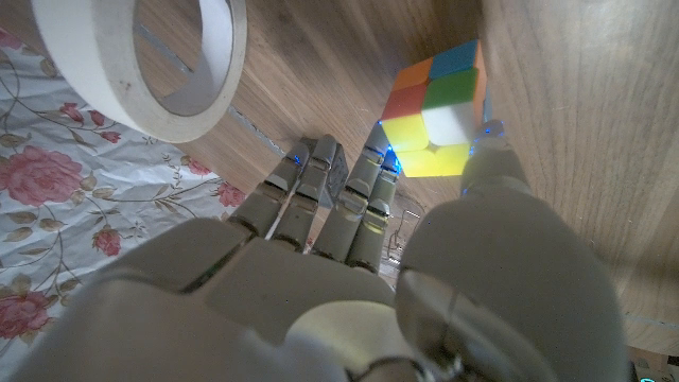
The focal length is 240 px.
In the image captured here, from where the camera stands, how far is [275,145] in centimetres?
32.2

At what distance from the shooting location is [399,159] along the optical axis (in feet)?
0.476

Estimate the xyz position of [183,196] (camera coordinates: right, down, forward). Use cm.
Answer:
(-31.9, -0.5, 47.1)

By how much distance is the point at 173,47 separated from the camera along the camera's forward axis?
0.757 feet

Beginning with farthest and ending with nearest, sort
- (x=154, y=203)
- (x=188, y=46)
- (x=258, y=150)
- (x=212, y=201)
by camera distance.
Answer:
(x=212, y=201)
(x=154, y=203)
(x=258, y=150)
(x=188, y=46)

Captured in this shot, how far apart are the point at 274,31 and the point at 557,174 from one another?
0.251m

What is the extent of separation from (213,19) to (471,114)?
6.84 inches

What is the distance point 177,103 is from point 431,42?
6.48 inches

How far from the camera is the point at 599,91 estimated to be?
138mm

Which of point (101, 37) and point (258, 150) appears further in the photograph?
point (258, 150)

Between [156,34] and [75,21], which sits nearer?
[75,21]

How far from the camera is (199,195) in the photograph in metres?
0.493

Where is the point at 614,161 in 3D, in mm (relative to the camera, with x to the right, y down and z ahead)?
(195, -25, 171)

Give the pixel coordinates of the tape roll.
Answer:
(138, 58)

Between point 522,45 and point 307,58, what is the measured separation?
143 millimetres

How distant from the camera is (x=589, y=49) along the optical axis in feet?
0.406

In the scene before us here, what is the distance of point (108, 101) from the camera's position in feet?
0.358

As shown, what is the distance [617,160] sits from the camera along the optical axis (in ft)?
0.555
